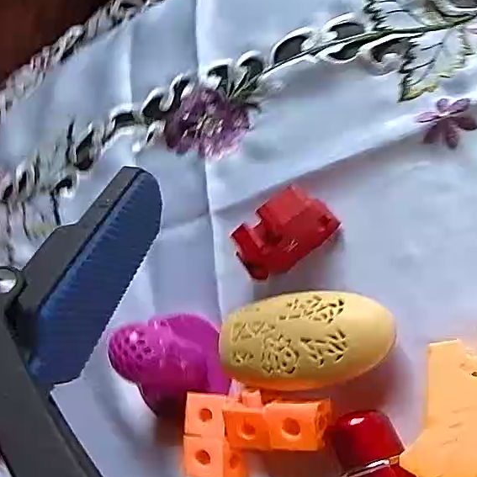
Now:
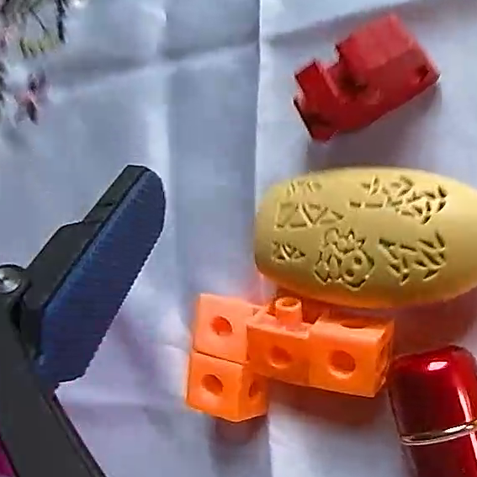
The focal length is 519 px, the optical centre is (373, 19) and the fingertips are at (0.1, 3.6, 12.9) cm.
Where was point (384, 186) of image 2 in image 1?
[301, 303]
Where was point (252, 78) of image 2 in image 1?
[208, 243]
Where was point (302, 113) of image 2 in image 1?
[243, 262]
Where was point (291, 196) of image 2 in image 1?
[240, 318]
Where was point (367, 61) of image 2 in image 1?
[280, 217]
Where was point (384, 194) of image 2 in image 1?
[301, 308]
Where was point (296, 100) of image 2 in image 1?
[238, 254]
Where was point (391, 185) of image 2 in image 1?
[306, 302]
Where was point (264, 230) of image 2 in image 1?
[225, 345]
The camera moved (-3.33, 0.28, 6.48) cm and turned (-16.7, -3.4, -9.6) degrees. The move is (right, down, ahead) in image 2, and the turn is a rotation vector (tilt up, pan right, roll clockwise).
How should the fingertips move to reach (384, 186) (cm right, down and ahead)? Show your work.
In image 1: (301, 303)
Lens distortion: too large to triangulate
Estimated depth: about 13.9 cm
Right of the camera = (x - centre x) * depth / focal length = (384 - 373) * 13.9 / 519 = 0.3 cm
Down from the camera = (y - centre y) * depth / focal length = (186 - 19) * 13.9 / 519 = 4.5 cm
Offset = (right, down, depth) - fingertips = (0.3, 4.5, 13.9) - (0.1, 3.6, 12.9) = (0.2, 0.9, 1.0) cm
Would the fingertips close on that exact spot? maybe
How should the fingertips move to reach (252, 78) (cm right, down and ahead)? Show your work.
In image 1: (208, 243)
Lens distortion: too large to triangulate
Estimated depth: about 19.2 cm
Right of the camera = (x - centre x) * depth / focal length = (252 - 373) * 19.2 / 519 = -4.5 cm
Down from the camera = (y - centre y) * depth / focal length = (78 - 19) * 19.2 / 519 = 2.2 cm
Offset = (right, down, depth) - fingertips = (-4.5, 2.2, 19.2) - (0.1, 3.6, 12.9) = (-4.6, -1.4, 6.3) cm
Would the fingertips close on that exact spot? no
